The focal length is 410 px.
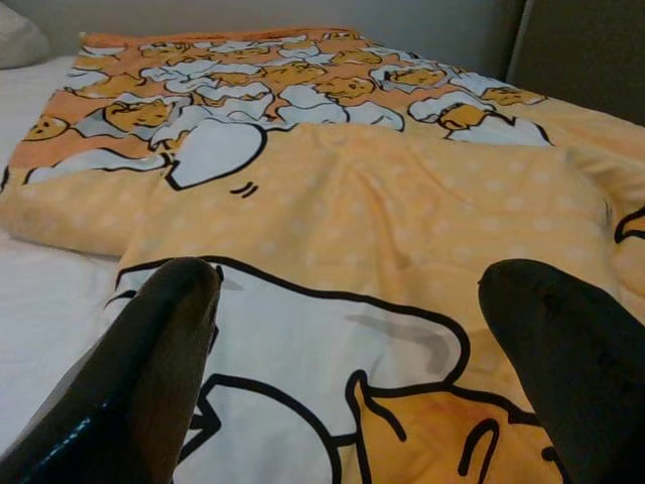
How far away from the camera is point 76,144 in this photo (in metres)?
0.520

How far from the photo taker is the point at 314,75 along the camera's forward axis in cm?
82.1

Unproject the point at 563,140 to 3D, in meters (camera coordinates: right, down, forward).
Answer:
(0.294, -0.119, 0.496)

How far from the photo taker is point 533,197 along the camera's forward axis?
274 mm

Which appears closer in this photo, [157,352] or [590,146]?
[157,352]

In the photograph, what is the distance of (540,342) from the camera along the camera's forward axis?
0.082m

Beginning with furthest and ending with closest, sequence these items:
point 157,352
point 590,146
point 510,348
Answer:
point 590,146
point 510,348
point 157,352

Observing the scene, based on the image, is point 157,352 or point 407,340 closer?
point 157,352

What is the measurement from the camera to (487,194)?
0.936ft

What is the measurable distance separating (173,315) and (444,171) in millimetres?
272

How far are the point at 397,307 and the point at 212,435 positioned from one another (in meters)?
0.136

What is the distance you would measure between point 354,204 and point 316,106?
1.247ft

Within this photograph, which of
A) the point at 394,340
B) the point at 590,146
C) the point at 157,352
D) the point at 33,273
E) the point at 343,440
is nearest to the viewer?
the point at 157,352

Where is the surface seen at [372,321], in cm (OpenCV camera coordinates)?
(3.3, 5.5, 27.0)

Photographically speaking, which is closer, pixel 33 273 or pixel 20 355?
pixel 20 355

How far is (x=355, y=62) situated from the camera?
89.3 cm

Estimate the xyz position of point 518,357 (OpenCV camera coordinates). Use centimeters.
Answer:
(4.3, 2.6, 9.1)

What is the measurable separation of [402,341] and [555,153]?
7.13 inches

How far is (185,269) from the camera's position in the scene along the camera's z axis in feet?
0.295

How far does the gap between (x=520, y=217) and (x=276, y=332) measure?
0.569ft

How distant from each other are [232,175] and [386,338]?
0.181 metres

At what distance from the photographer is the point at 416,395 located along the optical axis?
0.249m

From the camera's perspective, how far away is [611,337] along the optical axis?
6.6 cm
